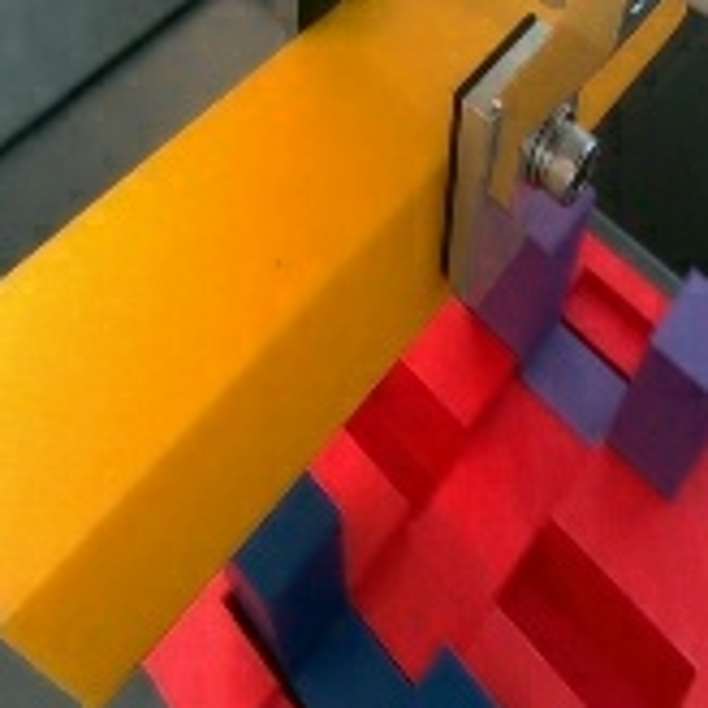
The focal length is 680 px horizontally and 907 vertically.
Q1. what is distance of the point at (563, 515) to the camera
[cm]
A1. 25.5 cm

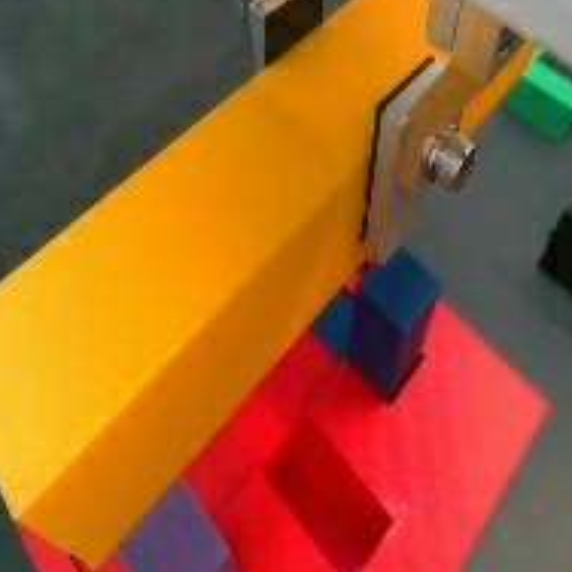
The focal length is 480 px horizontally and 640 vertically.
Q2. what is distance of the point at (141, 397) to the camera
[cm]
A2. 9.2 cm

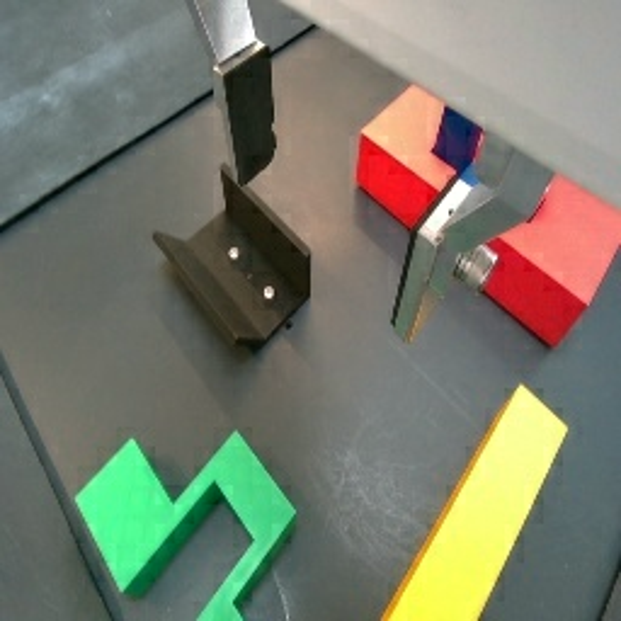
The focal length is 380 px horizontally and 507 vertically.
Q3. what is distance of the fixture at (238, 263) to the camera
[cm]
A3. 36.8 cm

